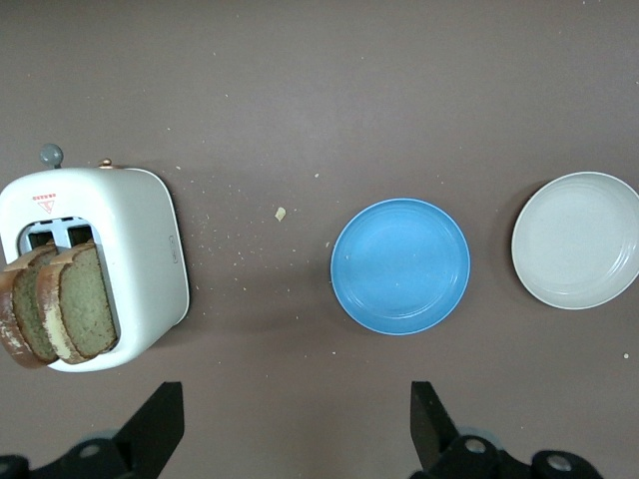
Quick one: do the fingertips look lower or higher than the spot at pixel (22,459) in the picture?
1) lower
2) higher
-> 2
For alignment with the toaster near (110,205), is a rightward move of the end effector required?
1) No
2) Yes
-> 1
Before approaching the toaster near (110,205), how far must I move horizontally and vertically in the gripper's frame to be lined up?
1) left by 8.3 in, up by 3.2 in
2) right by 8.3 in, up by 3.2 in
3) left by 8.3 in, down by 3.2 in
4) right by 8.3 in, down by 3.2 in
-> 1
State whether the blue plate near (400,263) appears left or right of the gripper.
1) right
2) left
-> 1
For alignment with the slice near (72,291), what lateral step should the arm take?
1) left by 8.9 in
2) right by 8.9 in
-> 1
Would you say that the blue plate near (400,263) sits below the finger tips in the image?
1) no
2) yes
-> 1
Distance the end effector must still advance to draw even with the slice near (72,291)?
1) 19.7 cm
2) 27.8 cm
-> 1
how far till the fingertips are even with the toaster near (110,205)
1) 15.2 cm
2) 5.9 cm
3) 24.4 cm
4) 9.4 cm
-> 3
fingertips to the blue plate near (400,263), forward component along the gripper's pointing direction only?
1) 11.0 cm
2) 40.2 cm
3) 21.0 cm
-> 2
